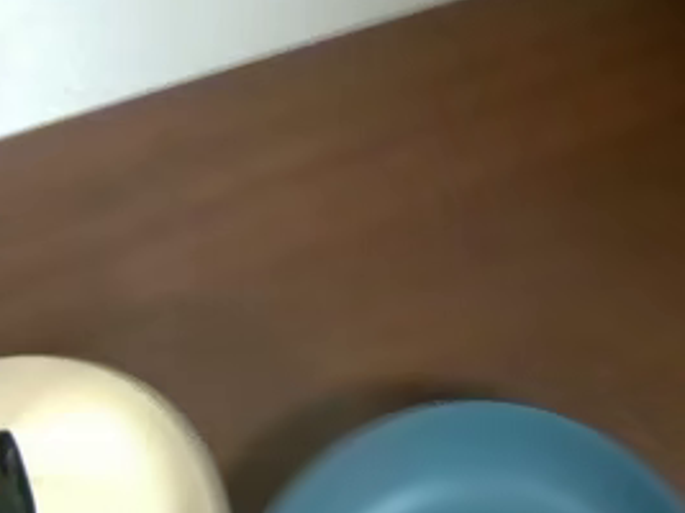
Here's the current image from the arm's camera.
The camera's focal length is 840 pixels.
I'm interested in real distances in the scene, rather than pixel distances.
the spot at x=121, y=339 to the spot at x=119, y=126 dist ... 15 centimeters
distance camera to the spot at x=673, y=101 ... 51 centimeters
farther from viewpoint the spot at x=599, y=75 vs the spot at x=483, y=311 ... The spot at x=599, y=75
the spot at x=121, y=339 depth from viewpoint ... 45 centimeters
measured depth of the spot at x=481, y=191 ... 48 centimeters
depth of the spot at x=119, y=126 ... 53 centimeters
